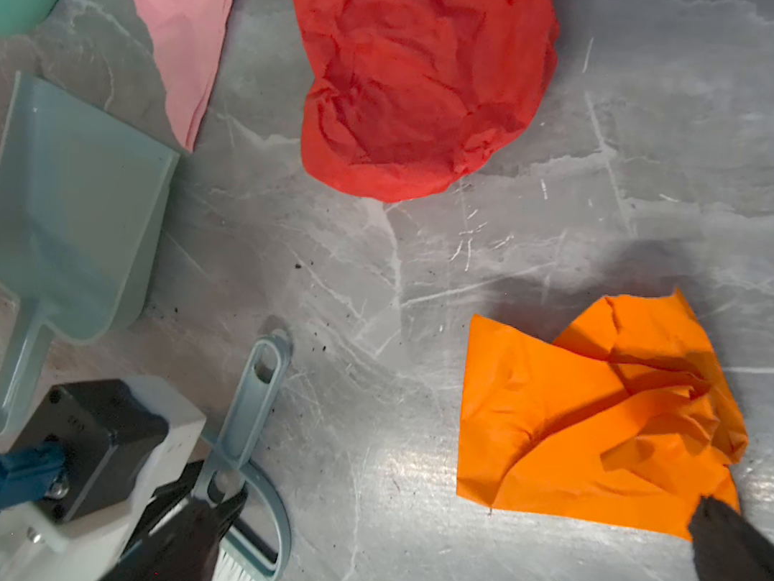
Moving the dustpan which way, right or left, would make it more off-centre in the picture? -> Left.
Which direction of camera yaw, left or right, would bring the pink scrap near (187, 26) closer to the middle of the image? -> Left.
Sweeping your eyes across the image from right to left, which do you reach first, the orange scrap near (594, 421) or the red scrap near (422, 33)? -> The orange scrap.
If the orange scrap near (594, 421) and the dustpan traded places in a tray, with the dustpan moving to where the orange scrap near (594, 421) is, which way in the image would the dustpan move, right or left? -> Right.
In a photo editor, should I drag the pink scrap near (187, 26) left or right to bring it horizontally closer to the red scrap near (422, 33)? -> Right.
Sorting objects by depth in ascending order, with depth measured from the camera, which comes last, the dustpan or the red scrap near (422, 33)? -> The dustpan.
